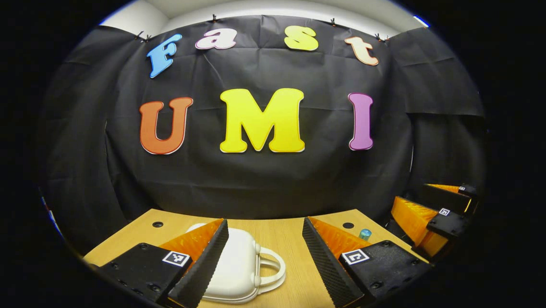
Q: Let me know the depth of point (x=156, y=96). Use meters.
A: 0.51 meters
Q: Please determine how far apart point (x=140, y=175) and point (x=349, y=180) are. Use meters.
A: 1.03 meters
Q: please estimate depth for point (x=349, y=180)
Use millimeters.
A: 668 millimeters
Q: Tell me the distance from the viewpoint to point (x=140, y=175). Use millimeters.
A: 532 millimeters
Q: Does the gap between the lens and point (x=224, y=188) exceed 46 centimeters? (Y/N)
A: Y
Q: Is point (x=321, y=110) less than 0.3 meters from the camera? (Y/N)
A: N
